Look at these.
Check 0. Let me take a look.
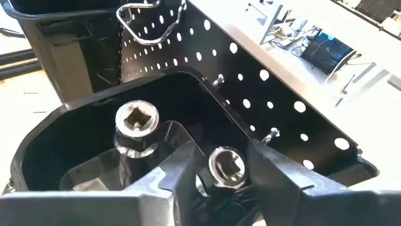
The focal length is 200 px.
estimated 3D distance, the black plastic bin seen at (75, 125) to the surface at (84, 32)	9.6 cm
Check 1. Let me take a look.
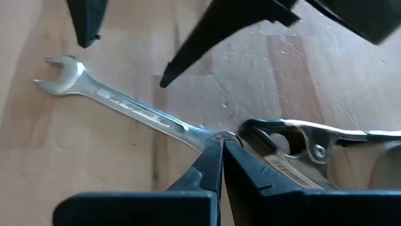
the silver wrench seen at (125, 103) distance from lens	13.2 cm
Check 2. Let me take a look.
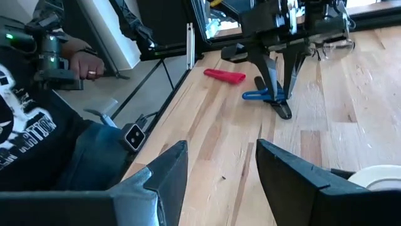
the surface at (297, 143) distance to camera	34.0 cm
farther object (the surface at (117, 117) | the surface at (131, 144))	The surface at (117, 117)
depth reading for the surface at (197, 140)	41.4 cm
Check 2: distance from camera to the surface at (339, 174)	26.8 cm
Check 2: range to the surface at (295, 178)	6.8 cm
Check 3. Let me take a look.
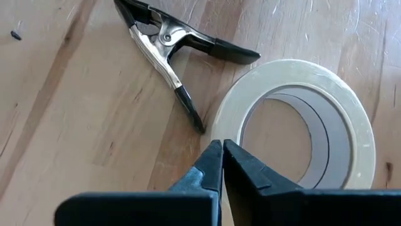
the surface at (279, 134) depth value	16.6 cm
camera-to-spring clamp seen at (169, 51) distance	13.3 cm
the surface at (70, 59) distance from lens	14.1 cm
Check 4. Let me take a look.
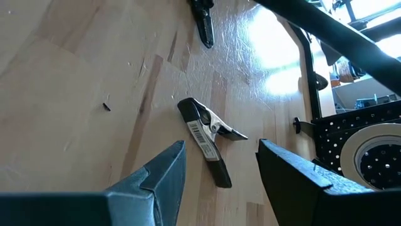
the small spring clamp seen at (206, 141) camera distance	21.3 cm
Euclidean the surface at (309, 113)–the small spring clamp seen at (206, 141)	45.0 cm
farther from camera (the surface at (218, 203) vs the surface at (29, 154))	The surface at (218, 203)
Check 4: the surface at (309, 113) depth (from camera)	55.7 cm
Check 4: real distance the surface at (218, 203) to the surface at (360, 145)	23.6 cm
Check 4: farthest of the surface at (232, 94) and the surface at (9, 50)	The surface at (232, 94)
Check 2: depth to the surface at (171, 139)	44.0 cm
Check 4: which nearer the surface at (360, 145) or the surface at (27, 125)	The surface at (27, 125)
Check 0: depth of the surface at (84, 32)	16.6 cm
